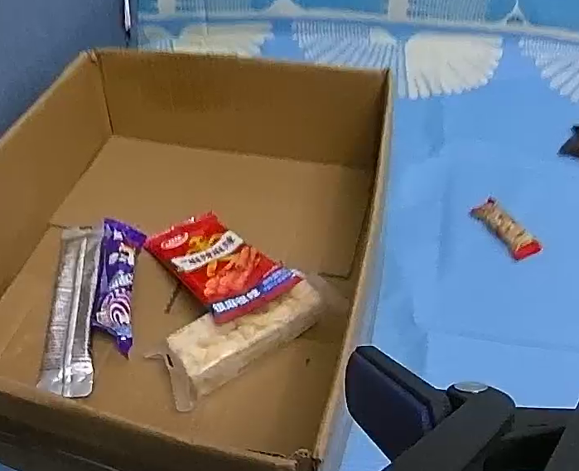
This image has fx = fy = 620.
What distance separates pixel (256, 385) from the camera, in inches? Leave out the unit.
15.5
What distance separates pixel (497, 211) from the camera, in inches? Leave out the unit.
21.2
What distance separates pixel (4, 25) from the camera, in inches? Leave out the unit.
21.6
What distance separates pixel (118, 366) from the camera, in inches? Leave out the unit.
15.9
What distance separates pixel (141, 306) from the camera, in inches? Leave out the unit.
17.6
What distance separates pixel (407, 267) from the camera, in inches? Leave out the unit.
20.0
